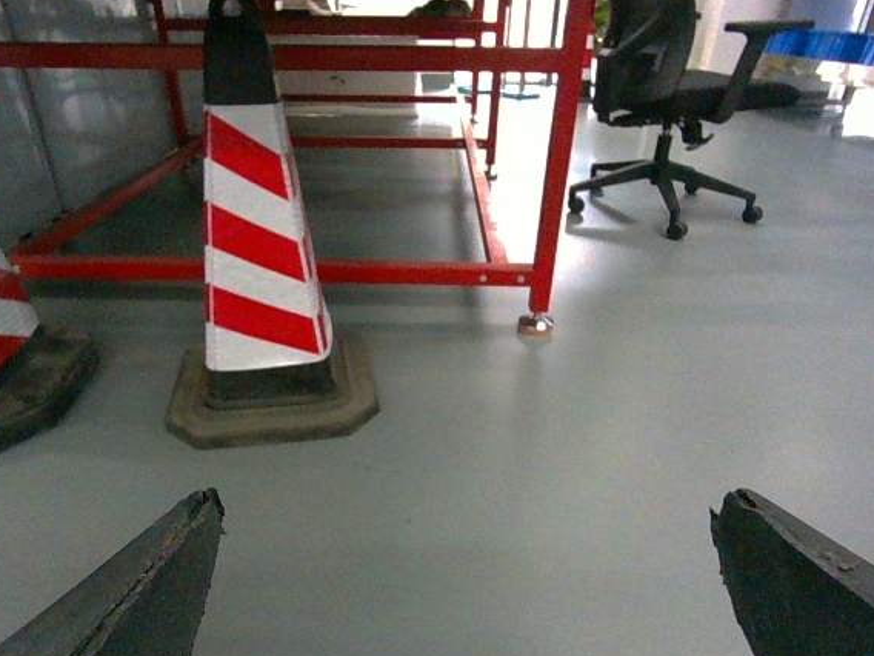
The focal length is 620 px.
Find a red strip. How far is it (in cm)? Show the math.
Pixel: (233, 148)
Endpoints: (208, 134), (286, 181)
Apparent size = √((286 - 208)² + (181 - 134)²) = 91 px
True size ≈ 12.7 cm
Depth = focal length × true size / apparent size = 620 × 12.7 / 91 = 86.5 cm
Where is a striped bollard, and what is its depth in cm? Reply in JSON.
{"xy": [273, 379], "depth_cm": 106.1}
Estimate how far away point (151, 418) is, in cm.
109.8
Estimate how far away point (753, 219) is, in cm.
207.1
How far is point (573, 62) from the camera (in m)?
1.079
